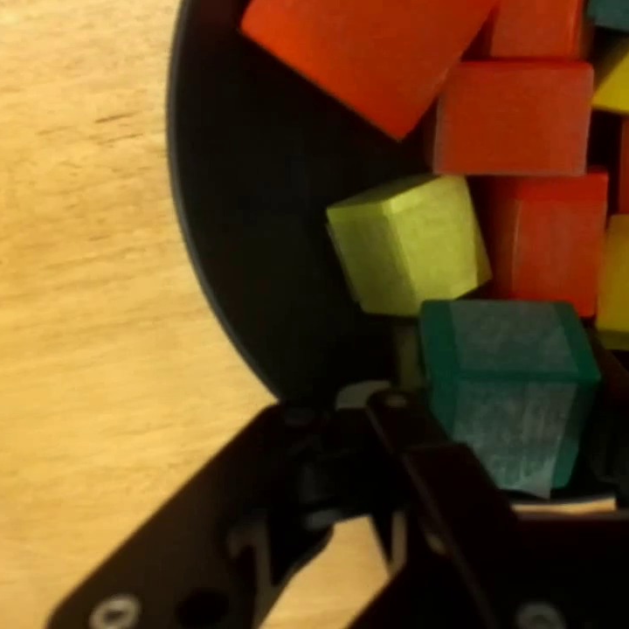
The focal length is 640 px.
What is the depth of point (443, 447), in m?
0.103
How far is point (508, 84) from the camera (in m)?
0.155
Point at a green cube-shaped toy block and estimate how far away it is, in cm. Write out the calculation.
Pixel: (404, 228)
Edge pixels: (344, 268), (477, 224)
Apparent size = sqrt((477 - 344)^2 + (268 - 224)^2) = 140 px
True size: about 4.0 cm
Depth = focal length * true size / apparent size = 640 * 4.0 / 140 = 18.3 cm
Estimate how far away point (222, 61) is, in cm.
14.7
